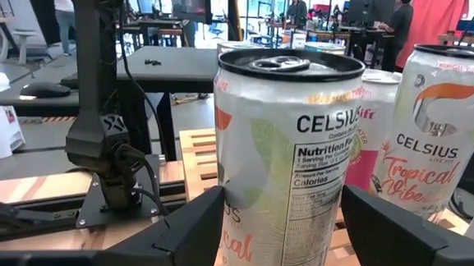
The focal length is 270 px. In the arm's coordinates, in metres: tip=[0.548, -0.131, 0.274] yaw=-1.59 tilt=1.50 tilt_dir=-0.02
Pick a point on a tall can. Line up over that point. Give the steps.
Tall can: at (287, 91)
Spot straight below the gripper: (285, 194)
Offset right in the image ≈ -0.005 m
Offset up in the image ≈ -0.011 m (measured in the arm's xy plane; from this camera angle, the point appears above the landing spot)
Image right, in the arm's axes = (cos(yaw), sin(yaw)) = (cos(-1.59), sin(-1.59)) = (-0.019, -1.000)
Image up, in the arm's axes = (-sin(yaw), cos(yaw)) = (1.000, -0.019)
Move = offset right × image right + offset up × image up = -0.005 × (-0.019, -1.000) + (-0.011) × (1.000, -0.019) = (-0.011, 0.005) m
New position = tip + move = (0.548, -0.131) + (-0.011, 0.005) = (0.537, -0.126) m
Length of the move = √((-0.011)² + 0.005²) = 0.012 m
Lined up already (within 0.02 m)? 0.012 < 0.02, so yes
